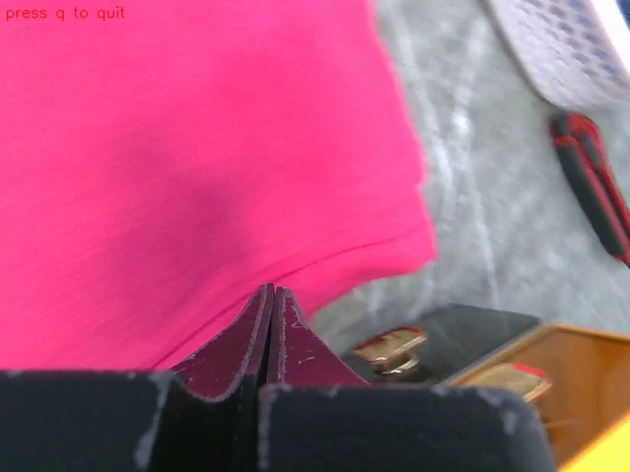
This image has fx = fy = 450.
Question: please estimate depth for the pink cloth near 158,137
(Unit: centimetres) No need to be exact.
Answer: 20 centimeters

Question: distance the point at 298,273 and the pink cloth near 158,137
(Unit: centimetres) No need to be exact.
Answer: 9 centimeters

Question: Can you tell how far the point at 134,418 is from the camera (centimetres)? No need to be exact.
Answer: 3 centimeters

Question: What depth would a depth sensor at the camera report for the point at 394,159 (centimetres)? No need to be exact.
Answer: 24 centimeters

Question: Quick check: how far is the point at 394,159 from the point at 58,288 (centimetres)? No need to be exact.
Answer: 17 centimeters

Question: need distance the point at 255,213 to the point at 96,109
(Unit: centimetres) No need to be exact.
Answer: 8 centimeters

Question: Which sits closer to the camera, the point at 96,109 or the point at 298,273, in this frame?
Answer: The point at 96,109

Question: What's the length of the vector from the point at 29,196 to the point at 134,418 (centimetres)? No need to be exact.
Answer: 18 centimeters

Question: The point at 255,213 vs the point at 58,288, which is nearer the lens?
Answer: The point at 58,288

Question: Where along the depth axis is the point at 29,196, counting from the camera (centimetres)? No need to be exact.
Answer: 17 centimeters

